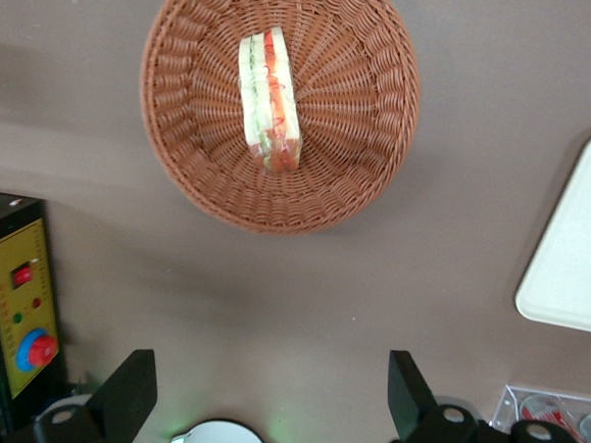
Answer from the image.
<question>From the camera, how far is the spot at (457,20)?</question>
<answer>Looks like 42.2 centimetres.</answer>
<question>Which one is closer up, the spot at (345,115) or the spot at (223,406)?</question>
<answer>The spot at (345,115) is nearer.</answer>
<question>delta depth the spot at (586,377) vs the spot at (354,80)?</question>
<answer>About 12.7 centimetres.</answer>
